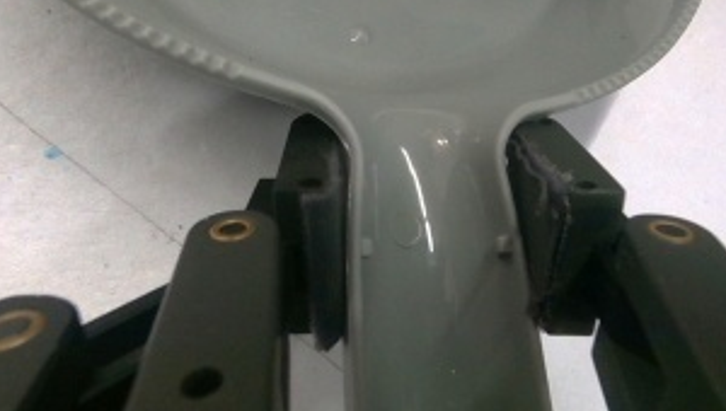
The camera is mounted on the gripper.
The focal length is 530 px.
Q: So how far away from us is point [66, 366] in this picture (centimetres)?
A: Approximately 6.0 centimetres.
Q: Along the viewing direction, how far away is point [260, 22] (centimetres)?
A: Around 11.3 centimetres.
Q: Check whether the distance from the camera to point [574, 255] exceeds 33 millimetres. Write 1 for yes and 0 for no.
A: 1
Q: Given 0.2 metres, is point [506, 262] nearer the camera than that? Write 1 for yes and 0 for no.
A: 1
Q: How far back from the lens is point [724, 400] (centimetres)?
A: 4.9 centimetres or so.
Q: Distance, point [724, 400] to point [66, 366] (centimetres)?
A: Somewhere around 6.9 centimetres.
